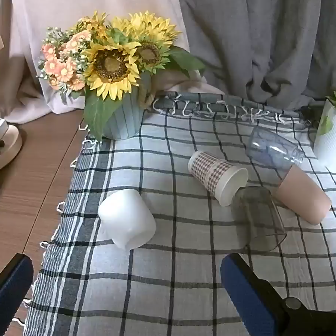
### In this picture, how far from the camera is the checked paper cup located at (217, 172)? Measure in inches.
Around 14.5in.

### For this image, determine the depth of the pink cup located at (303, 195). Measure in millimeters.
Looks like 355mm.

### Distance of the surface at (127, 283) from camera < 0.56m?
yes

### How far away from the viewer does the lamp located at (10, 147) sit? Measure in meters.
Close to 0.434m.

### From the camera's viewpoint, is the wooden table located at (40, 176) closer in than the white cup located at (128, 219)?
no

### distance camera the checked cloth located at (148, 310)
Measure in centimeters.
It's roughly 25.4cm from the lens.

